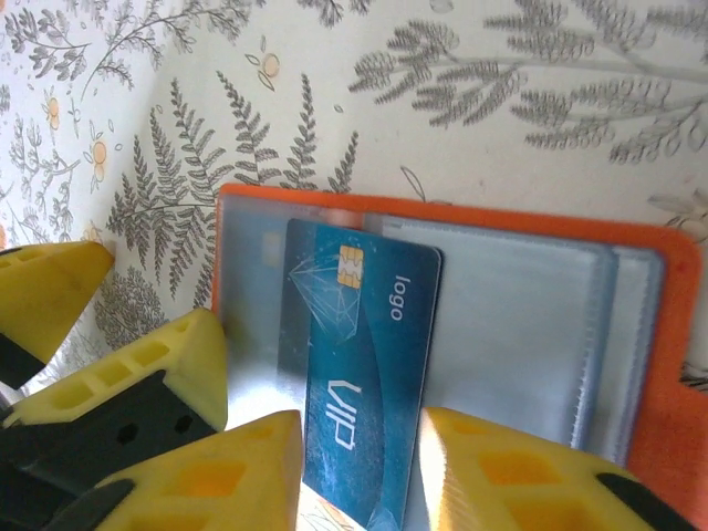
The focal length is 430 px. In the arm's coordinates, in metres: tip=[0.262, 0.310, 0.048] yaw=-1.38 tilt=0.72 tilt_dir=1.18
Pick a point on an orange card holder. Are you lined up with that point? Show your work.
Orange card holder: at (675, 331)
Going straight down, the gripper lands at: (423, 390)
Error right in the picture: about 0.054 m
Error up in the picture: about 0.021 m
Picture right, in the arm's axes = (cos(yaw), sin(yaw)) = (cos(-1.38), sin(-1.38)) = (0.190, -0.982)
Picture up, in the arm's axes = (-sin(yaw), cos(yaw)) = (0.982, 0.190)
Move = error right * picture right + error up * picture up = 0.054 * (0.190, -0.982) + 0.021 * (0.982, 0.190) = (0.031, -0.049) m
New position = tip + move = (0.262, 0.310) + (0.031, -0.049) = (0.293, 0.261) m
Length of the move = sqrt(0.031^2 + (-0.049)^2) = 0.058 m
Lined up (within 0.02 m)? 0.058 >= 0.02, so no
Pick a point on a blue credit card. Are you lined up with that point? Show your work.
Blue credit card: at (360, 366)
Going straight down, the gripper lands at: (423, 390)
Error right in the picture: about -0.020 m
Error up in the picture: about 0.004 m
Picture right, in the arm's axes = (cos(yaw), sin(yaw)) = (cos(-1.38), sin(-1.38)) = (0.190, -0.982)
Picture up, in the arm's axes = (-sin(yaw), cos(yaw)) = (0.982, 0.190)
Move = error right * picture right + error up * picture up = -0.020 * (0.190, -0.982) + 0.004 * (0.982, 0.190) = (0.000, 0.020) m
New position = tip + move = (0.262, 0.310) + (0.000, 0.020) = (0.262, 0.330) m
Length of the move = sqrt(0.000^2 + 0.020^2) = 0.02000 m
Lined up (within 0.02 m)? 0.02000 >= 0.02, so no
